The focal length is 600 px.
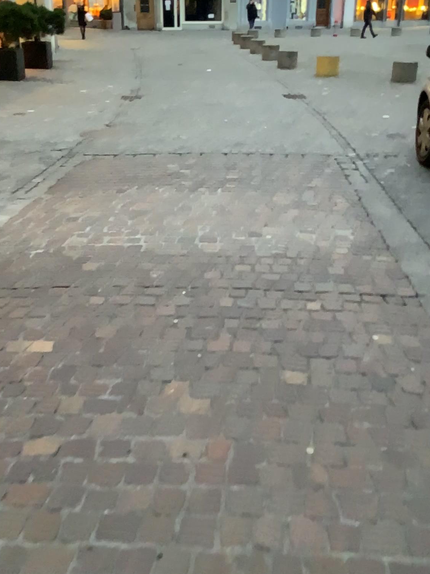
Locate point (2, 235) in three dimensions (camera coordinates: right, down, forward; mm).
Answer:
(-1396, -340, 3934)

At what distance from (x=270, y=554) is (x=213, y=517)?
0.19 m

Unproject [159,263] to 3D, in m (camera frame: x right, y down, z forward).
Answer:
(-0.32, -0.13, 3.41)

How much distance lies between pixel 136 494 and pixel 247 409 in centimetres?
55

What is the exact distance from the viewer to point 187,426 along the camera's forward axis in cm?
207

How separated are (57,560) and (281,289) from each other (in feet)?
6.13

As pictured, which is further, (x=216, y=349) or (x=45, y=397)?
(x=216, y=349)

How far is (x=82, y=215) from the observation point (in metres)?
4.26

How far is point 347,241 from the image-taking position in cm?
383

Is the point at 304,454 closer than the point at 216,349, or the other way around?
the point at 304,454

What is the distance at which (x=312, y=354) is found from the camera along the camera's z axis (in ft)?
8.34

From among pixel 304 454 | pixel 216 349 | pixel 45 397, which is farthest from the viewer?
pixel 216 349

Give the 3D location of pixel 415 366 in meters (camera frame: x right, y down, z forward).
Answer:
(0.83, 0.33, 2.49)

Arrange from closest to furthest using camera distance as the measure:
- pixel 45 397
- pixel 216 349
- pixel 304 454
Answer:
pixel 304 454 < pixel 45 397 < pixel 216 349

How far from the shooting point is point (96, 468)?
1.88 meters

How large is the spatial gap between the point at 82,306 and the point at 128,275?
1.37ft

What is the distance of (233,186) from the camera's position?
16.2 feet

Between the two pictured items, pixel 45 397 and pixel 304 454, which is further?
pixel 45 397

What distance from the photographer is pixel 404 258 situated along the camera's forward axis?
142 inches

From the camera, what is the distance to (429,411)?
220cm

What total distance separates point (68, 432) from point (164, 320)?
0.85m

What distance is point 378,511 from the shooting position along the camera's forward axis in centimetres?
174

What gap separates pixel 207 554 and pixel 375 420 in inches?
32.8
